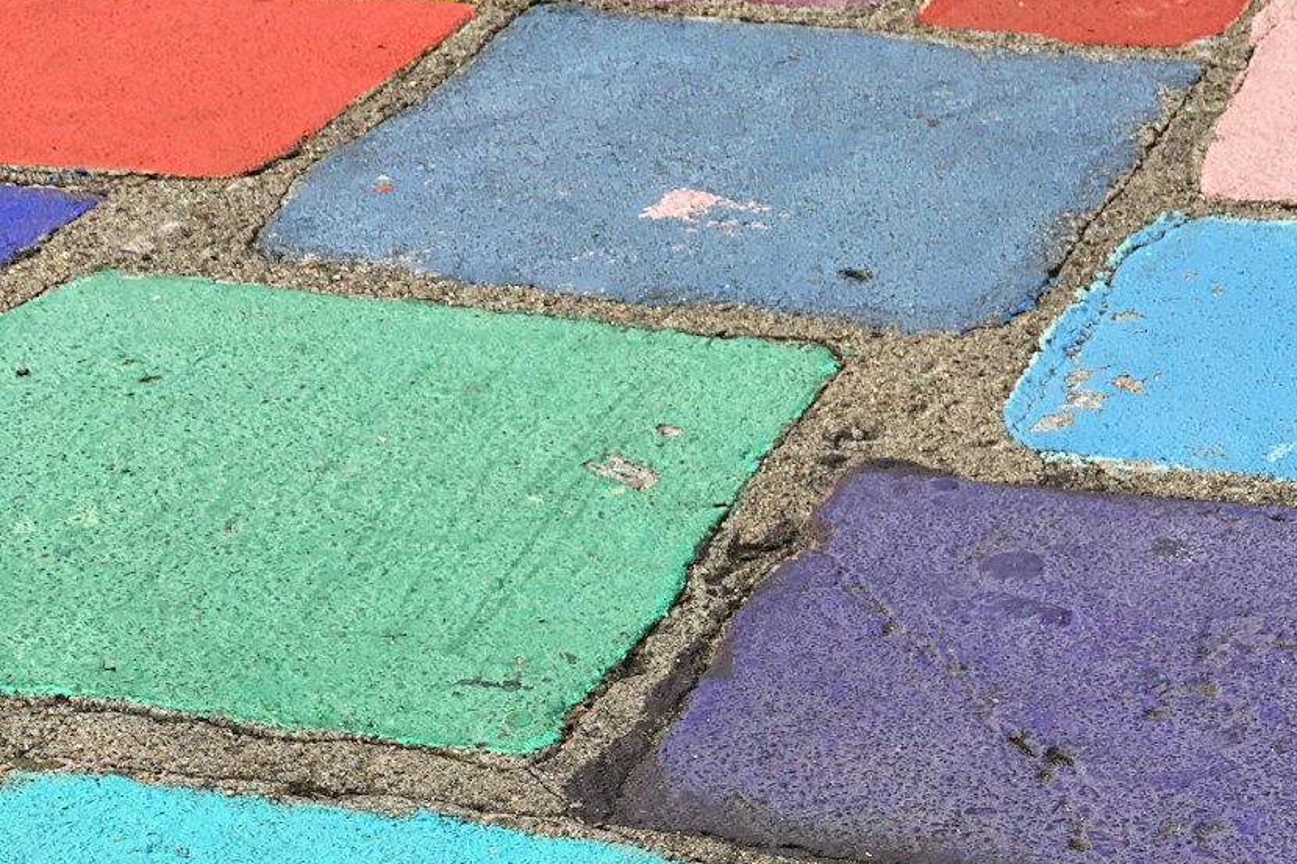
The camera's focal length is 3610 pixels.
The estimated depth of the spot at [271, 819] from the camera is 149 cm.
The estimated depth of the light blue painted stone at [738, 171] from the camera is 190 cm.
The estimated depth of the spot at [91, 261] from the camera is 183 cm.
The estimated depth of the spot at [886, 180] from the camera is 189 cm.
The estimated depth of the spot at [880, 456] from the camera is 168 cm.
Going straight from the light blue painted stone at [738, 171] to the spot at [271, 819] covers 58 cm.
